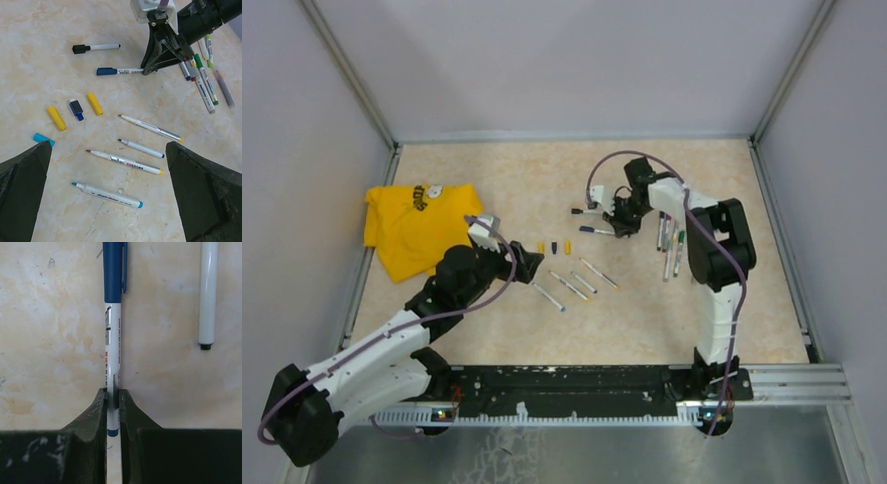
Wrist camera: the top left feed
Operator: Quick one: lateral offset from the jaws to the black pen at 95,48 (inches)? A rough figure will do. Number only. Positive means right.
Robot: -1
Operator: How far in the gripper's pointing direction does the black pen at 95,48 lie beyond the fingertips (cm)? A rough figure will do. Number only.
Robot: 28
